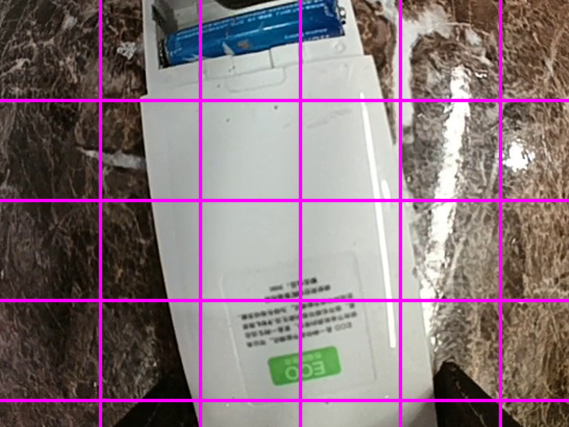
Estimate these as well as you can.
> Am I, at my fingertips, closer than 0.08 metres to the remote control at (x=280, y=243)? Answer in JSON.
{"answer": true}
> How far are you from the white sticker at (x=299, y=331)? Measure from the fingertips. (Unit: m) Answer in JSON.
{"answer_m": 0.024}
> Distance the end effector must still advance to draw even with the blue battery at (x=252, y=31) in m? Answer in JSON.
{"answer_m": 0.033}
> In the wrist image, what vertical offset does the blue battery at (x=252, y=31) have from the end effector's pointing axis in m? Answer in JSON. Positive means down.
{"down_m": -0.080}
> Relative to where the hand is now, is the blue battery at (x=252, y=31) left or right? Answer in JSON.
{"answer": "left"}
